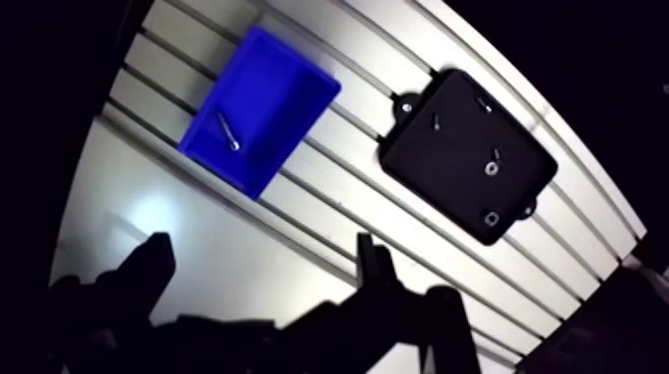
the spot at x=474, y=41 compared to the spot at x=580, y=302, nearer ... spot at x=474, y=41
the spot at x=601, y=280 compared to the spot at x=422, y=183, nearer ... spot at x=422, y=183
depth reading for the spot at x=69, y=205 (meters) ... 0.468
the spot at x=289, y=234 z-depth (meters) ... 0.494
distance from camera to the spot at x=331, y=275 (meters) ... 0.503
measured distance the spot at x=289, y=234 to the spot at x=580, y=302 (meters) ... 0.519
